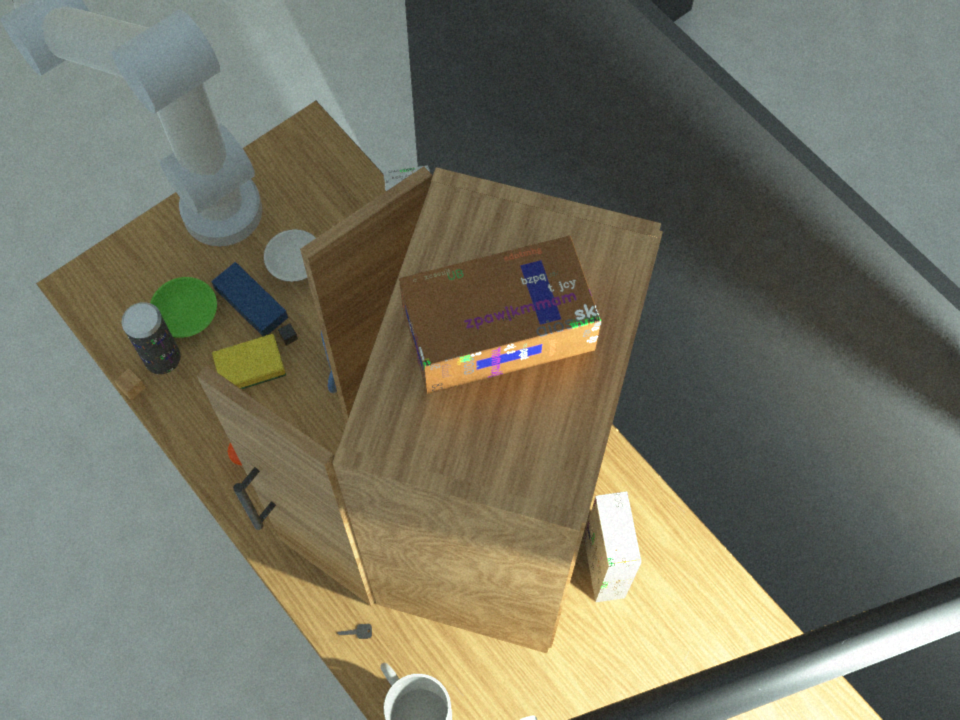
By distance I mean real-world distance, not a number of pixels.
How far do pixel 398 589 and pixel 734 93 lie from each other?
712mm

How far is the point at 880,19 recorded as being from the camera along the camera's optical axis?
311.7 centimetres

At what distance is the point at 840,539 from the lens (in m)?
1.913

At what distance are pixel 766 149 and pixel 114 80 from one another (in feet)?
6.679

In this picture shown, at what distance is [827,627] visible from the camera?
114.4 centimetres

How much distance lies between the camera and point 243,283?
187.8 cm

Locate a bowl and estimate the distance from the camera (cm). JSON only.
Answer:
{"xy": [185, 305], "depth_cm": 188.8}

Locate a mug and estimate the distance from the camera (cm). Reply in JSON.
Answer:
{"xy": [415, 697], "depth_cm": 166.6}

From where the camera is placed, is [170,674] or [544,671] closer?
[544,671]

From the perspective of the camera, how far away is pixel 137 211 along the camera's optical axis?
290.0 cm

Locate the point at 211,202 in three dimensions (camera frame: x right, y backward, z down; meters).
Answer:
(-0.380, -1.830, -0.223)

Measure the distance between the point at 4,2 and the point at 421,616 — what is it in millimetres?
2151

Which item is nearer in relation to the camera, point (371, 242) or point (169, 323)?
point (371, 242)

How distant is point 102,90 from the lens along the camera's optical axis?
3.029 metres

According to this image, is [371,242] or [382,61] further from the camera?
[382,61]

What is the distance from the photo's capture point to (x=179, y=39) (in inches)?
62.47

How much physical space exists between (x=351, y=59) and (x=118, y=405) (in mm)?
991

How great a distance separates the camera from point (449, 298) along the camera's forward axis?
1.180 metres

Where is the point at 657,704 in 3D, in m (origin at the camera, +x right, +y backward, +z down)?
(0.147, -1.069, 0.285)
